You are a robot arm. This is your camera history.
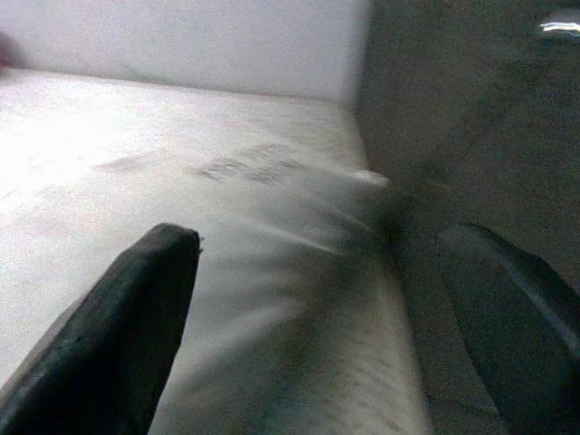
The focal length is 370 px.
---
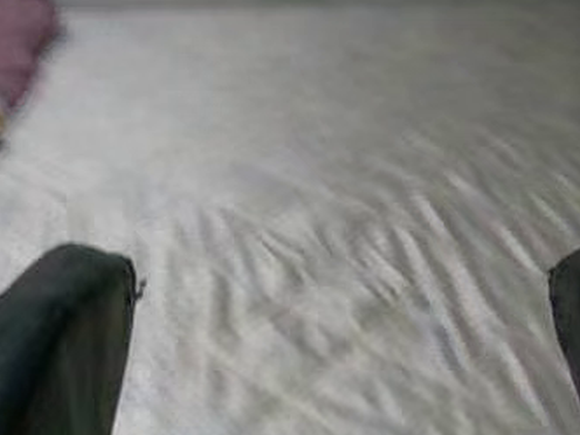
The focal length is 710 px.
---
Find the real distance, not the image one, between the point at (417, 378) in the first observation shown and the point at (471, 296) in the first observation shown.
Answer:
11 inches.
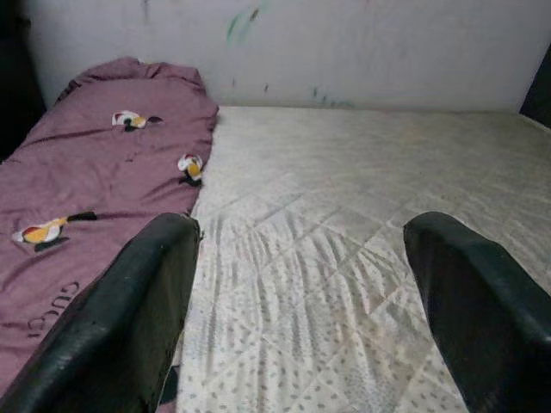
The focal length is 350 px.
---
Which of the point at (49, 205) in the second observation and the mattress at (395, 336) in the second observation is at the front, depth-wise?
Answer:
The mattress at (395, 336) in the second observation.
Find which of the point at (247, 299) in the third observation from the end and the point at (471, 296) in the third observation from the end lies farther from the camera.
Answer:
The point at (247, 299) in the third observation from the end.
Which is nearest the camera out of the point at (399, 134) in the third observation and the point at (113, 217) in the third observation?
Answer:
The point at (113, 217) in the third observation.
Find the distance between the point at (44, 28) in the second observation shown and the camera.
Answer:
47 inches.
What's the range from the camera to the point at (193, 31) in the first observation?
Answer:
33 inches.
